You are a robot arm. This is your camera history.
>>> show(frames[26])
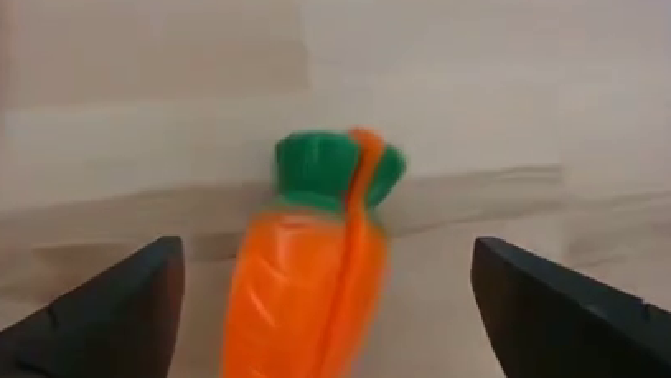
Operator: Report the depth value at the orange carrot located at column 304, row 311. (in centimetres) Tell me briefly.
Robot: Looks like 12.3 cm.
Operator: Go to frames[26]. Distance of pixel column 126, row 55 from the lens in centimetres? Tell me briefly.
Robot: I'd estimate 16.7 cm.
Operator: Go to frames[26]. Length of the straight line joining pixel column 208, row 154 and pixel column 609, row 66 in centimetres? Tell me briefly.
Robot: Around 13.9 cm.
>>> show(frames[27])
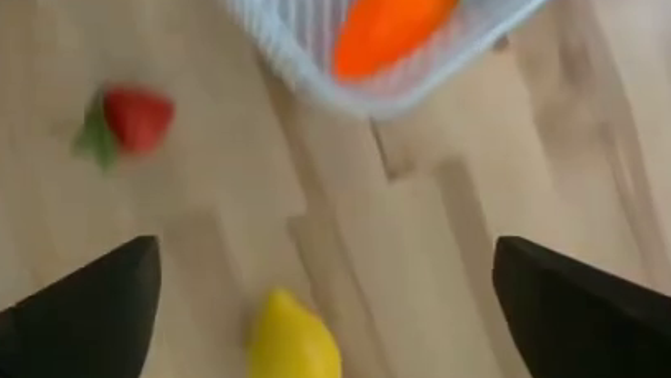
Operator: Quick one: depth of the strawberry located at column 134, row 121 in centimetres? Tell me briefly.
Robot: I'd say 23.2 cm.
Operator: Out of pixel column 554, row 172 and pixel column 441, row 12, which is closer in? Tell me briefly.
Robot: Pixel column 441, row 12 is in front.
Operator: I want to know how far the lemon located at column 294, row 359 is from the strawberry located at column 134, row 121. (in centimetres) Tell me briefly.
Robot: Straight line: 12.7 cm.
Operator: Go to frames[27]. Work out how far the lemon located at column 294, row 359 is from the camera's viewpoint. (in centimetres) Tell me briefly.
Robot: I'd say 23.8 cm.
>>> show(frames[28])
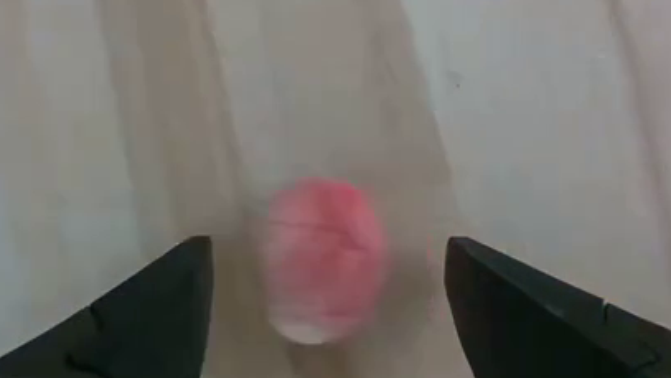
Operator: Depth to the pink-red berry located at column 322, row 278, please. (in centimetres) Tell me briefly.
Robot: The camera is 10.2 cm from the pink-red berry located at column 322, row 278.
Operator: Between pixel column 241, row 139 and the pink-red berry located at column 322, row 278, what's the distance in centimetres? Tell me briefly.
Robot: That's roughly 3.8 cm.
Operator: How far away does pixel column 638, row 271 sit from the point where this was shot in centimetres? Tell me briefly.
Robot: Pixel column 638, row 271 sits about 11.8 cm away.
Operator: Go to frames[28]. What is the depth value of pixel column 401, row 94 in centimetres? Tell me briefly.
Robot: Its depth is about 12.0 cm.
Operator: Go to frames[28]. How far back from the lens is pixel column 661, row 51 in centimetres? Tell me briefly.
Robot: Close to 12.0 cm.
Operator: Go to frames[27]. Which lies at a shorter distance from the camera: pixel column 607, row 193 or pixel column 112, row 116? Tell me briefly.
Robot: Pixel column 112, row 116.
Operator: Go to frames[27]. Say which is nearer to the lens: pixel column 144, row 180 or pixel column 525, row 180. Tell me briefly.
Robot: Pixel column 144, row 180 is nearer the lens.
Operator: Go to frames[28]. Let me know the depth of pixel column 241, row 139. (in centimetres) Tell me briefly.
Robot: Around 12.0 cm.
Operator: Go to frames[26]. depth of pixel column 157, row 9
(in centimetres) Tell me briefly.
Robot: The depth is 17.0 cm.
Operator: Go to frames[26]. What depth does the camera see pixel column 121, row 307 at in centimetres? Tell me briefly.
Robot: The camera is 7.3 cm from pixel column 121, row 307.
